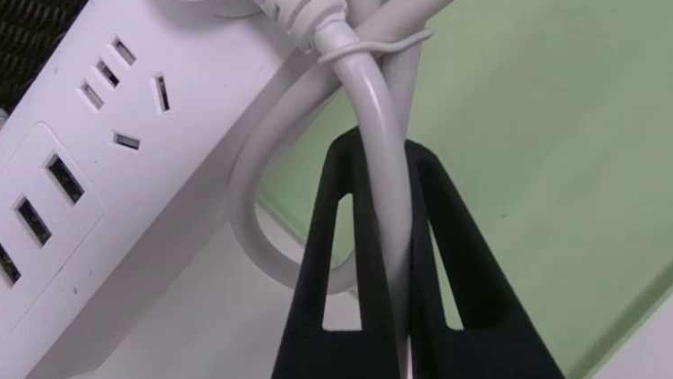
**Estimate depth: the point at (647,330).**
The depth is 29.8 cm.

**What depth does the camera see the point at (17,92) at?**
The point at (17,92) sits about 42.2 cm away.

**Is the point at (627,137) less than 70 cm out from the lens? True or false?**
True

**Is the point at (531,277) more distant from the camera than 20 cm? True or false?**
True

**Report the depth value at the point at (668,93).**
Looks like 30.0 cm.

